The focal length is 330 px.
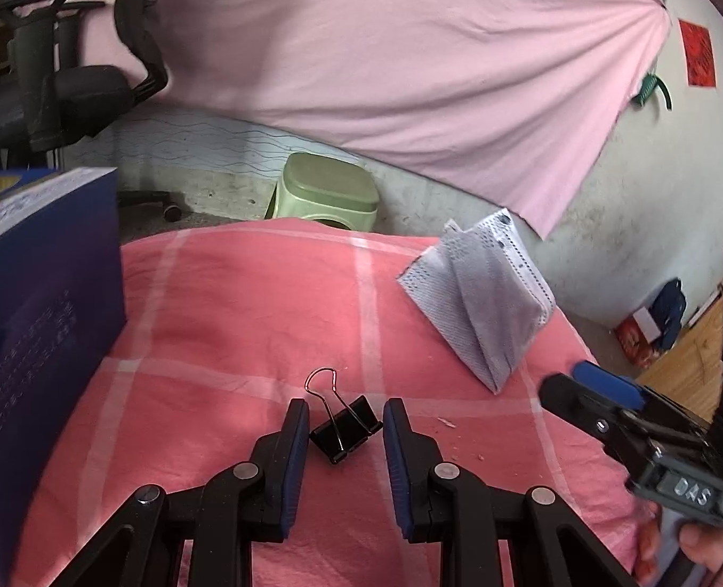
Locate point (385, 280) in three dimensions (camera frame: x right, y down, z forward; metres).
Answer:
(0.013, -0.007, 0.173)

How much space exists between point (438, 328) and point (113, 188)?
157 mm

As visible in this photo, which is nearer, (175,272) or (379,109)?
(175,272)

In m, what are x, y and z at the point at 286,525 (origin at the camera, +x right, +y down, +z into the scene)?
(-0.016, 0.052, 0.059)

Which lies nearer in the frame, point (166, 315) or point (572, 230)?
point (166, 315)

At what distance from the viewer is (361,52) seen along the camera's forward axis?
635mm

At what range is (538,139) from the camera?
81.9 centimetres

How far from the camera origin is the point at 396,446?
3.30 inches

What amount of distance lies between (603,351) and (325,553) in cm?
188.3

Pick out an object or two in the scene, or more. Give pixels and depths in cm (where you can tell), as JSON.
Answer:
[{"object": "blue box", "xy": [16, 350]}, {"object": "black binder clip", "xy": [345, 429], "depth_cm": 10.4}, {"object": "pink checked desk", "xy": [245, 318], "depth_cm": 12.8}]

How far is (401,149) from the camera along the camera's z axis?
835 mm

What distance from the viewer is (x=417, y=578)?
7.5 centimetres

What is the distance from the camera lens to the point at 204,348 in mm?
111

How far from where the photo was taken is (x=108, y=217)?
0.086 m

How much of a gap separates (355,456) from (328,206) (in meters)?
0.640

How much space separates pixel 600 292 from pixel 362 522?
1.815 m

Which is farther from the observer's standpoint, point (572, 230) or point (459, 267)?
point (572, 230)

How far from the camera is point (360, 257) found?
0.587 ft
